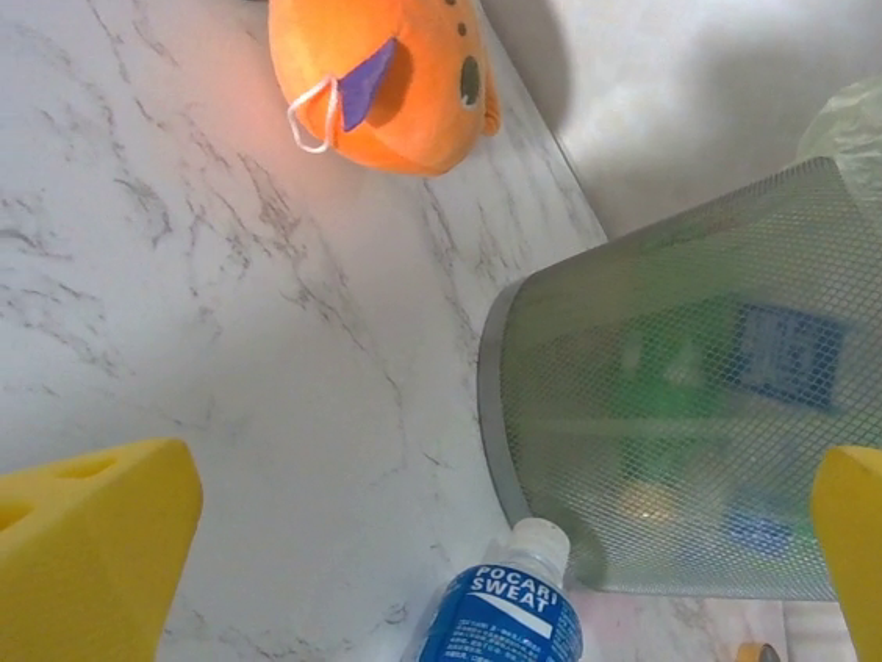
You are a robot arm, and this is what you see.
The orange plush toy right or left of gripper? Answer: left
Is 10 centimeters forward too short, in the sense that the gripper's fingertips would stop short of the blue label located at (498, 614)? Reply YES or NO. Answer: NO
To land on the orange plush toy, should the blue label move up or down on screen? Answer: up
